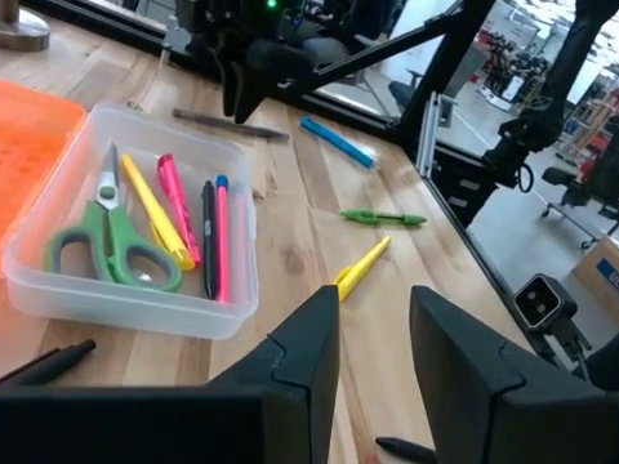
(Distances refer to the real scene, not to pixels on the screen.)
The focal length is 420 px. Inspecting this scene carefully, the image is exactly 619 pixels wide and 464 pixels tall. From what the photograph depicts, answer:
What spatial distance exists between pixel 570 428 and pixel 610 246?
3657mm

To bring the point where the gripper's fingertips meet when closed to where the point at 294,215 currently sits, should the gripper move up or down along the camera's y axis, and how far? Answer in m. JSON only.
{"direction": "up", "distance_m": 0.036}

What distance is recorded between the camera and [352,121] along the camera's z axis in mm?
732

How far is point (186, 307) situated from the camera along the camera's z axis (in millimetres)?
238

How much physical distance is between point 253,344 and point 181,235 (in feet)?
0.341

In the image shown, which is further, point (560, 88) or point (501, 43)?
point (501, 43)

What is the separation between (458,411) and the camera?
0.072 metres

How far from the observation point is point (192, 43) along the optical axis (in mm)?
631

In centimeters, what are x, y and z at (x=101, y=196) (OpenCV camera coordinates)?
(-15.2, -2.6, 31.7)

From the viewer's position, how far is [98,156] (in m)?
0.358

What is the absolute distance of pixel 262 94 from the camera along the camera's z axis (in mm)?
504

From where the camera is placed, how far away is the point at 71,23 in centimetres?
59.8

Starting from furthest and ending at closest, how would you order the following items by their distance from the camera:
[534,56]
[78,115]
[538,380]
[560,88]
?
[534,56]
[560,88]
[78,115]
[538,380]

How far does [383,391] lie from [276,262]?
0.136 m

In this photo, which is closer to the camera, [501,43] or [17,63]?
[17,63]

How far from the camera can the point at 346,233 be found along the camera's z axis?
1.437ft

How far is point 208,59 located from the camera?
0.637 m

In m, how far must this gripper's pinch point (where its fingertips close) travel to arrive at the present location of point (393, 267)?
0.320

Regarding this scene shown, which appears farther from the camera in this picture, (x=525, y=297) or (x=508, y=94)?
(x=508, y=94)

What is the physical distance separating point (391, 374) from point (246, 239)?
0.478 ft

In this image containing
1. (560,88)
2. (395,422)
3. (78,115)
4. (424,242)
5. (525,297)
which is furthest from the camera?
(560,88)

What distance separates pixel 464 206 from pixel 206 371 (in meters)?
0.729

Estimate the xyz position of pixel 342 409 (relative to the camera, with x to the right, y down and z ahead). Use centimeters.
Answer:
(2.1, 11.2, 26.2)

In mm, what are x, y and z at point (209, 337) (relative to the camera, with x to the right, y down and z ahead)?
(-61, 65, 262)

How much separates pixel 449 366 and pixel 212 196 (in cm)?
32.6

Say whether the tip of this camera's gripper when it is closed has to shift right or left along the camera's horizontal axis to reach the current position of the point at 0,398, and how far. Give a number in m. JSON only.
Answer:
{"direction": "left", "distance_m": 0.045}

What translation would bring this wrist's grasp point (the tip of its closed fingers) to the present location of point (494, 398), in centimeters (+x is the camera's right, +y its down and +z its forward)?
(0.8, 0.4, -5.0)
